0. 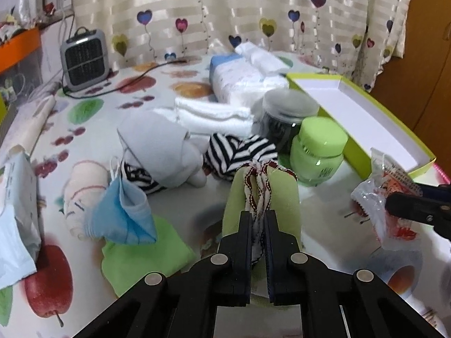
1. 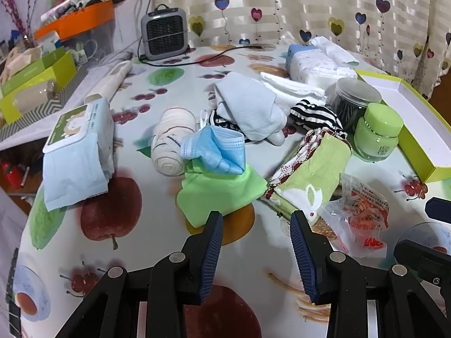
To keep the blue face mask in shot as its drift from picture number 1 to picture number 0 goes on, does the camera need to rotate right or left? left
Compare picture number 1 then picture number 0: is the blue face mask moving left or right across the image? left
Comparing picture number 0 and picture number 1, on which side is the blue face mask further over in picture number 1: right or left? right
